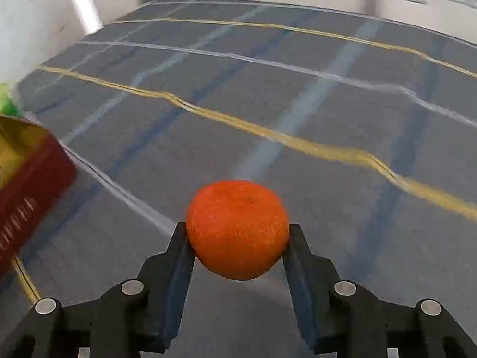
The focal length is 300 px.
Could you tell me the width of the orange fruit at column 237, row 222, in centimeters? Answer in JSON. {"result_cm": 3.7}
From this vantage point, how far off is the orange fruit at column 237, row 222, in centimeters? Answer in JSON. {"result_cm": 9.8}
